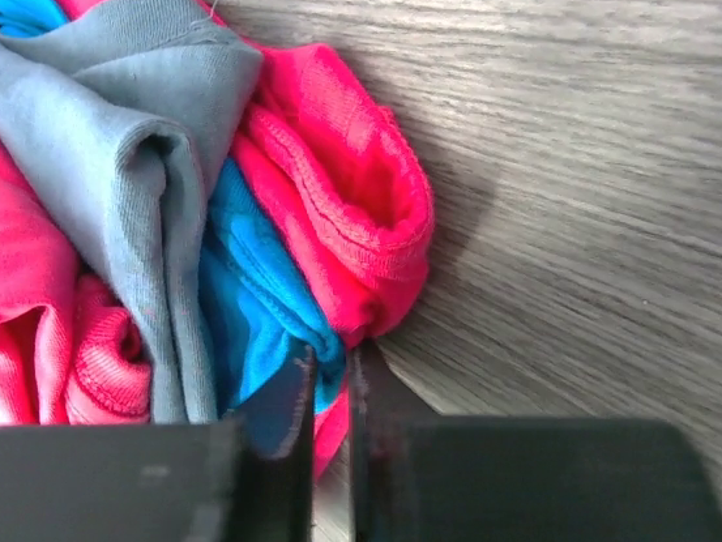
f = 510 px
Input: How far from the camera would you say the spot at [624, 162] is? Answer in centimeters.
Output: 8.5 cm
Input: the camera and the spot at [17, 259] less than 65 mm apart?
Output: no
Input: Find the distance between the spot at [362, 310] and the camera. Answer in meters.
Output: 0.117 m
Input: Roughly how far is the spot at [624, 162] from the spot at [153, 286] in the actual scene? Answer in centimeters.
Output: 10.5 cm
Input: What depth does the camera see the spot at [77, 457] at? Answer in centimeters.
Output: 3.2 cm
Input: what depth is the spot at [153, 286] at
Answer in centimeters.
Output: 12.6 cm
